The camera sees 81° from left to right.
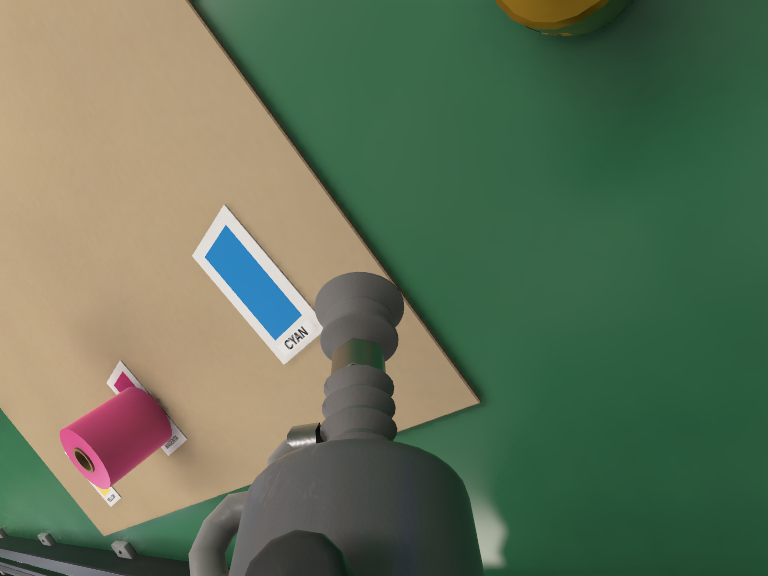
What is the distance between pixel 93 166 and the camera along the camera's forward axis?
0.391 meters

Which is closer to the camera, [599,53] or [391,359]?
[599,53]

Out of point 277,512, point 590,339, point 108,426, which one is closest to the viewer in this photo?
point 277,512

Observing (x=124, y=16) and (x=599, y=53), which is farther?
(x=124, y=16)

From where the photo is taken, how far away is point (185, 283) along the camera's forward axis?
397 mm

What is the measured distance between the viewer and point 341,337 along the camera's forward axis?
4.31 inches

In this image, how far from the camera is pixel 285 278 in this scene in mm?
332

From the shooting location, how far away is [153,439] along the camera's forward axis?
0.499 metres

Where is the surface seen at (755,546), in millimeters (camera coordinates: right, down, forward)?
(209, 145, 251)

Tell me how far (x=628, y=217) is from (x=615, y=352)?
7.6 centimetres

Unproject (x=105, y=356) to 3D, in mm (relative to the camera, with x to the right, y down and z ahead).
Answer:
(-332, 82, 531)

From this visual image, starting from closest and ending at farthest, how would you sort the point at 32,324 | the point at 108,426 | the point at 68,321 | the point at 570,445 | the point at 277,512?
the point at 277,512 → the point at 570,445 → the point at 108,426 → the point at 68,321 → the point at 32,324

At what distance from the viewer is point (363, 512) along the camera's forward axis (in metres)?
0.060

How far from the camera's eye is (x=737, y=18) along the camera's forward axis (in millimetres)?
170

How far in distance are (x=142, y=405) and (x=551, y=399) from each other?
0.440 meters

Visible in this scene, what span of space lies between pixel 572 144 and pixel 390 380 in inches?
6.66

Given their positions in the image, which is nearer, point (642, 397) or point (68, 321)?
point (642, 397)

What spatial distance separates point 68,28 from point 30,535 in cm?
140.0

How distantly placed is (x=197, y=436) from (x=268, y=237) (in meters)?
0.298

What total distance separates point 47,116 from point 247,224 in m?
0.231

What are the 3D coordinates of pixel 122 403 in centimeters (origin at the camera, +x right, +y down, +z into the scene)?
(-28.9, 12.8, 49.3)

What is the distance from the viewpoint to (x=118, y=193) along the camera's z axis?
39.0 cm

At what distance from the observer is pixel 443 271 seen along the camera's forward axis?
27.4 centimetres
